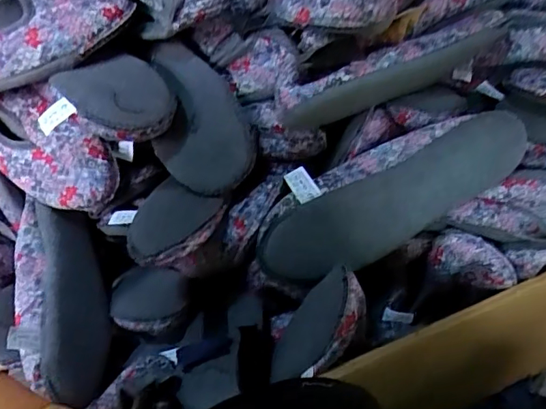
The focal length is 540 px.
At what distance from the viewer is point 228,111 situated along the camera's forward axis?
48.3 centimetres

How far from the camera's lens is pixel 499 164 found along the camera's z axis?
496mm

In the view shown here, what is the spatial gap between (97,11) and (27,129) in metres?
0.137

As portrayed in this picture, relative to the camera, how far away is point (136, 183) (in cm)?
54.5

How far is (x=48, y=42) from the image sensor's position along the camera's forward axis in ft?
1.468

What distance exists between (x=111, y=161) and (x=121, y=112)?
0.315 ft

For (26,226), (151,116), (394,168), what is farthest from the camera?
(26,226)

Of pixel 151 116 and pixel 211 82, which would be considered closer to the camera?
pixel 151 116

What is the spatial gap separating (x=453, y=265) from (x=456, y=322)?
56 mm

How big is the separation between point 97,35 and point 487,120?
0.345 meters

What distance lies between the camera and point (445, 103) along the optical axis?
1.771ft

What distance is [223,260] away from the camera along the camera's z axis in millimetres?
538

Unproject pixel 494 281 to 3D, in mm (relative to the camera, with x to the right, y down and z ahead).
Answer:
(218, 76, 531)

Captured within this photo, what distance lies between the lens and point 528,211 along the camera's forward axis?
20.25 inches

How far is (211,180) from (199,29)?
0.163 m

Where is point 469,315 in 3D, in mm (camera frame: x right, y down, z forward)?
(188, 107, 518)

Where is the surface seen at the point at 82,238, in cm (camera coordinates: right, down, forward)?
(-21.0, 3.7, 59.4)

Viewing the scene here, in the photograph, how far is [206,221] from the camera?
1.526 ft

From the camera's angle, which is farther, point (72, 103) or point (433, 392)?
point (433, 392)

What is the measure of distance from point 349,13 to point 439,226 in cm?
24.5

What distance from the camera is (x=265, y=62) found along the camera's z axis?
52.4cm

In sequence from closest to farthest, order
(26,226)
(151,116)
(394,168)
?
1. (151,116)
2. (394,168)
3. (26,226)
